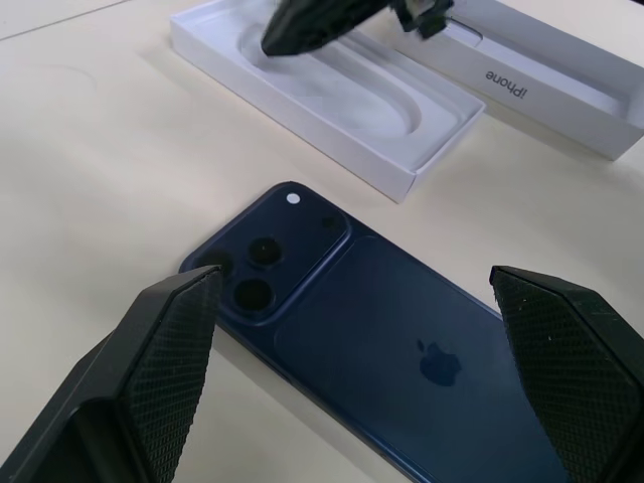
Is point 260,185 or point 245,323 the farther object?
point 260,185

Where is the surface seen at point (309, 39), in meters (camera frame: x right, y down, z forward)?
(-0.007, -0.118, 0.227)

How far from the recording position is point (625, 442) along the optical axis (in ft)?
0.19

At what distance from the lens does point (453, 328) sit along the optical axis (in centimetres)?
16.5

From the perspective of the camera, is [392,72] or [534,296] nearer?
[534,296]

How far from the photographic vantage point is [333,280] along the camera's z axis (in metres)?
0.17

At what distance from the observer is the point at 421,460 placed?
133 millimetres

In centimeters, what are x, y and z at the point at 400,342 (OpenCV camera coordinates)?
(3.1, 4.0, 15.8)

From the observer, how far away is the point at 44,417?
0.06m

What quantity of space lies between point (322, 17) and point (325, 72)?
0.153 ft

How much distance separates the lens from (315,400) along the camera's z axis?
0.14 m

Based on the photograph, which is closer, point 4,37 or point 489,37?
point 4,37

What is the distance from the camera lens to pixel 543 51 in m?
0.31

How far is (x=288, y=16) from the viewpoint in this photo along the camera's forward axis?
8.64 inches

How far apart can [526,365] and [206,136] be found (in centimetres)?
18.8

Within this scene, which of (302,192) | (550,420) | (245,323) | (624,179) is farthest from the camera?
(624,179)

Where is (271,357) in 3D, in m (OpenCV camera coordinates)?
(-0.019, 0.042, 0.145)

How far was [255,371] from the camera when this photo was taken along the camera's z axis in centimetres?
14.8

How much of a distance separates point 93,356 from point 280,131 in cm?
18.3

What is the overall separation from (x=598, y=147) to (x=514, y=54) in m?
0.10

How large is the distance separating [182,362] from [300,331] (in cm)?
8.1

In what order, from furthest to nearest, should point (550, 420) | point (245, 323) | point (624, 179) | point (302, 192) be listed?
point (624, 179), point (302, 192), point (245, 323), point (550, 420)

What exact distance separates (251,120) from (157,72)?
6.9cm
